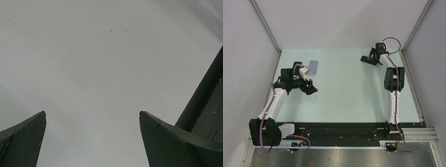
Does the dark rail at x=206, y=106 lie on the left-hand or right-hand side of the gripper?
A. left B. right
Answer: B
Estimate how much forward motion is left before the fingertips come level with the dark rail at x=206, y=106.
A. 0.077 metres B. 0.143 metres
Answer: B
